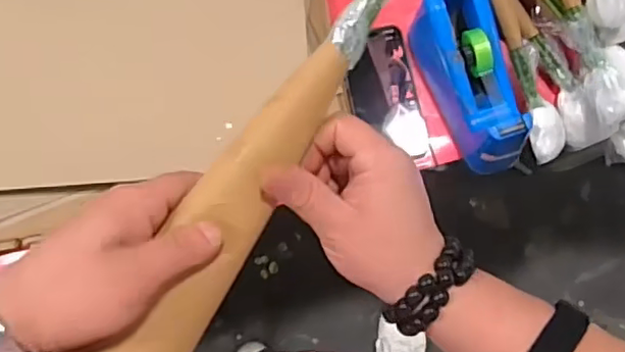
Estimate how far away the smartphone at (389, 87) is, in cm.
73.2
